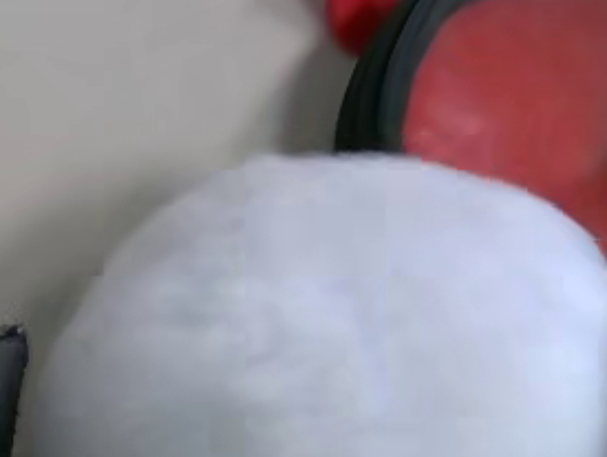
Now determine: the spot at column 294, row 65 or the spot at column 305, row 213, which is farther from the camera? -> The spot at column 294, row 65.
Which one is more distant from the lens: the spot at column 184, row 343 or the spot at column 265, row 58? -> The spot at column 265, row 58.
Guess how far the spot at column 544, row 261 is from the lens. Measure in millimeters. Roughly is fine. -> 96 millimetres.
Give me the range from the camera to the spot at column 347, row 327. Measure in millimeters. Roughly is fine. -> 86 millimetres.
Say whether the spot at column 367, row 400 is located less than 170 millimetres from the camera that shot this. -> Yes.
